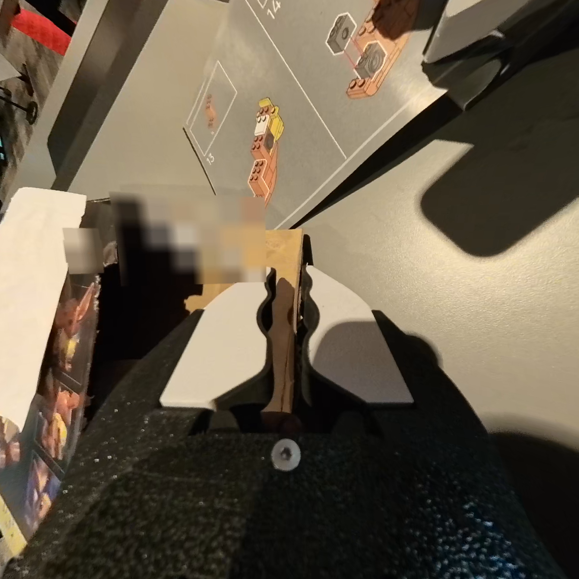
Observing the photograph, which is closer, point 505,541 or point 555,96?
point 505,541

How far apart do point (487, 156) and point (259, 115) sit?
12.7 cm

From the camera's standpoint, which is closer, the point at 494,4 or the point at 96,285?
the point at 494,4

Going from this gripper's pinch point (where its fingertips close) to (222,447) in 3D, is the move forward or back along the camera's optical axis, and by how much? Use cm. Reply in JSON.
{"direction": "back", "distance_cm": 9.3}

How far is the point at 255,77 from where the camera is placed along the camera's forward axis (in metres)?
0.146

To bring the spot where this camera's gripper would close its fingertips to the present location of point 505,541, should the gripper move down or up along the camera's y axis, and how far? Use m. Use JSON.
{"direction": "down", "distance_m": 0.053}

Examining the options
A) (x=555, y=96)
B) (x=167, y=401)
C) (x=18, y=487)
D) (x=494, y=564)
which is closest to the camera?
(x=494, y=564)

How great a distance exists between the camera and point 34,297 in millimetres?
152

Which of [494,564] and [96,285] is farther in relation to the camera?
[96,285]

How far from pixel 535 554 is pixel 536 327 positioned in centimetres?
9.6

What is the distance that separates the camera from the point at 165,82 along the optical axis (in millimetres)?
240

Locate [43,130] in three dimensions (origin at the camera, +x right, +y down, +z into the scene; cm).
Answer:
(-39.5, -25.6, 39.0)

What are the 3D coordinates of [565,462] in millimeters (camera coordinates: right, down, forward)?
(112, 70, 99)

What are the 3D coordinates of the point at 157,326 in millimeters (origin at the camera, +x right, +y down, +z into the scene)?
(-121, 34, 222)

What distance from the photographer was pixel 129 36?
276 mm

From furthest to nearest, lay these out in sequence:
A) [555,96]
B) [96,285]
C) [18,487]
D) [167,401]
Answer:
[18,487]
[96,285]
[555,96]
[167,401]

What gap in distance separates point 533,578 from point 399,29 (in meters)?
0.167

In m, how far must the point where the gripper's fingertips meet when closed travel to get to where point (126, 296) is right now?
0.182

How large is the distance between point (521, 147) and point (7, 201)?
76.0 centimetres

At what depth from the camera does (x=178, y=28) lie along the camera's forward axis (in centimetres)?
23.4

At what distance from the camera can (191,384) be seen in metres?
0.067

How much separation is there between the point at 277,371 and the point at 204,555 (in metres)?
0.102

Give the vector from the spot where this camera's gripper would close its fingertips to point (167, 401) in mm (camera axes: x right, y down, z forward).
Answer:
(-31, 40, -80)

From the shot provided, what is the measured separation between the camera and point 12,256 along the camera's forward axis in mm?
175

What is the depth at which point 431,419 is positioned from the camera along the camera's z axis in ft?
0.194

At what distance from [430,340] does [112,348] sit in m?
0.274

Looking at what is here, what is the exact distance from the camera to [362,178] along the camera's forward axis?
144 mm
